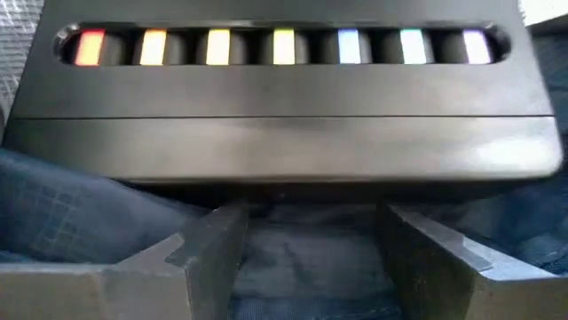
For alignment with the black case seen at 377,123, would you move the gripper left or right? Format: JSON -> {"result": "right"}
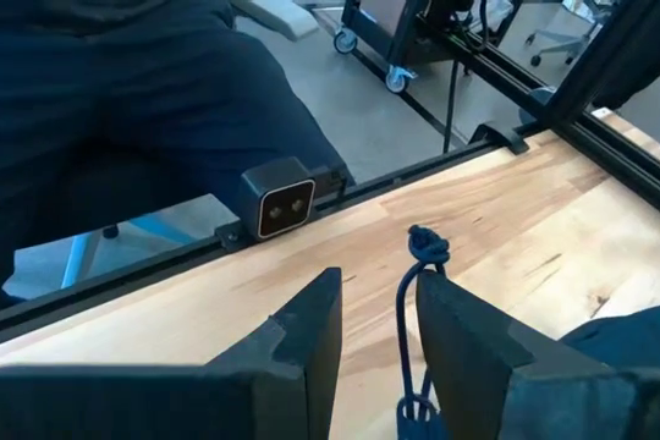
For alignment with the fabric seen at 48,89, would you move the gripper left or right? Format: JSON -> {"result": "left"}
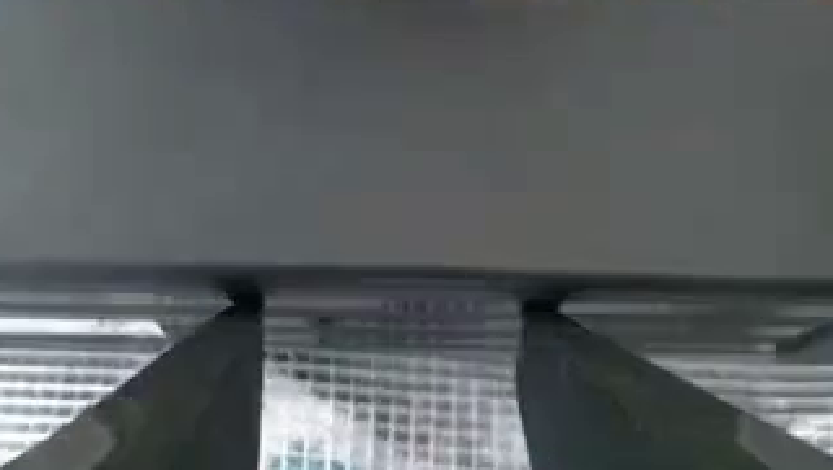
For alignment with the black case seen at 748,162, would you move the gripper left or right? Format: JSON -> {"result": "right"}
